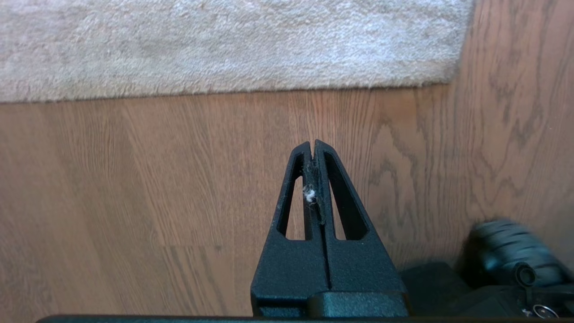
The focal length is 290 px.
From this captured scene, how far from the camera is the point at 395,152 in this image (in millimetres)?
451

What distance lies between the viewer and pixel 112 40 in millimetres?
392

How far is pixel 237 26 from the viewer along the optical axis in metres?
0.38

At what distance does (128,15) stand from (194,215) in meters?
0.32

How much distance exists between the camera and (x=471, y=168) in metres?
0.46

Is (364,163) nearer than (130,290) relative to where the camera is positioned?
Yes

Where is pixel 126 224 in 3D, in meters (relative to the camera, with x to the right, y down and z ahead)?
(-0.295, 0.105, 0.531)

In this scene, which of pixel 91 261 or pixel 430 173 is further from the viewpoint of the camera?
pixel 91 261

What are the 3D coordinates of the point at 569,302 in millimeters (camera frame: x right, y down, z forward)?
(323, 153, 328)

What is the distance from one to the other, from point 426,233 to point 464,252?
0.283 ft

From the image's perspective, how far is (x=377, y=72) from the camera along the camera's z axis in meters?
0.38

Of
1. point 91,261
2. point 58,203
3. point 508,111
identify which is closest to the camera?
point 508,111

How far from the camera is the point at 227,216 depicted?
512 mm

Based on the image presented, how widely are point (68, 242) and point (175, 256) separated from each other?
0.21 meters

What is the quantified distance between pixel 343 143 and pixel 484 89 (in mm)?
212

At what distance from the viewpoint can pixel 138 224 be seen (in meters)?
0.53

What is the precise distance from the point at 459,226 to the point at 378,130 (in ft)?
0.78

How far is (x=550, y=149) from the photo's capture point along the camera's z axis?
1.432ft

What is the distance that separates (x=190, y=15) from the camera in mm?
375

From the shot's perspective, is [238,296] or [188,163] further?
[238,296]

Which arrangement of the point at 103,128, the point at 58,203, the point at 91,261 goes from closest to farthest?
1. the point at 103,128
2. the point at 58,203
3. the point at 91,261

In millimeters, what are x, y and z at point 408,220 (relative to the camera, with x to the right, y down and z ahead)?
(212, 92, 501)

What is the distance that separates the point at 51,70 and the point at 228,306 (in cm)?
51.8
